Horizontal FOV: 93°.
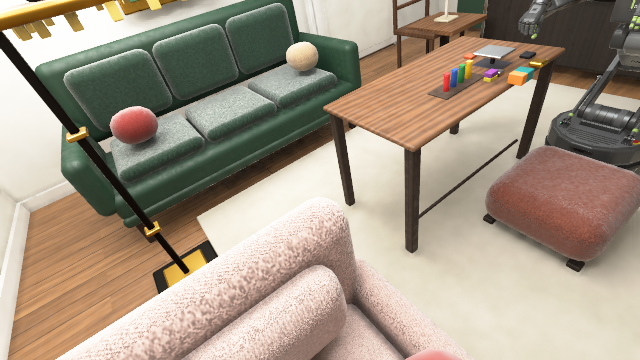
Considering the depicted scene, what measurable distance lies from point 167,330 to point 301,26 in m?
3.706

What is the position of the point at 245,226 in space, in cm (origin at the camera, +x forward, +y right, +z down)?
(216.5, -53.0, 33.1)

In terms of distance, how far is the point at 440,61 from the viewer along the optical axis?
1.868 meters

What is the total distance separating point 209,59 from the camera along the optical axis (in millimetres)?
2527

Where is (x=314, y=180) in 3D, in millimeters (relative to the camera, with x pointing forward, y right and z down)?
(2420, -44, 4)

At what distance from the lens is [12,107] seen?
251.0 centimetres

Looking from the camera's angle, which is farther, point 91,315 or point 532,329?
point 91,315

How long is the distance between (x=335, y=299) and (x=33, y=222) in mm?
3257

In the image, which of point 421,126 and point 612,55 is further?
point 612,55

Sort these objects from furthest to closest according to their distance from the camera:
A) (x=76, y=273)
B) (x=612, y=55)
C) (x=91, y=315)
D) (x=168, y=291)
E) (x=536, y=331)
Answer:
(x=612, y=55) → (x=76, y=273) → (x=91, y=315) → (x=536, y=331) → (x=168, y=291)

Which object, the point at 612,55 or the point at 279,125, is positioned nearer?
the point at 279,125

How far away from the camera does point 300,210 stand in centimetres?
85.0

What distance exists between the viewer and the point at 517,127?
2463 millimetres

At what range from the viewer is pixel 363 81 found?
12.354 ft

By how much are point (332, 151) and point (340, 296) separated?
1.963 m

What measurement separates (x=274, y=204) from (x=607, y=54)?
10.062 ft

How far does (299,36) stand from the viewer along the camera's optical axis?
2993 mm

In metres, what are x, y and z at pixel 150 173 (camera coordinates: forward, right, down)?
(2.087, -1.162, -0.045)

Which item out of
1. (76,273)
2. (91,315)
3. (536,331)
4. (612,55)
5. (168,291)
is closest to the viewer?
(168,291)

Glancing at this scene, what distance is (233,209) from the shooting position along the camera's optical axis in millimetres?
2331

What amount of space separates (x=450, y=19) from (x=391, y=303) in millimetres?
3130

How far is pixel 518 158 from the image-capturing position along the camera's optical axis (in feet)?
7.153

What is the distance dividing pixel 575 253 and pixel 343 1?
3.496 metres
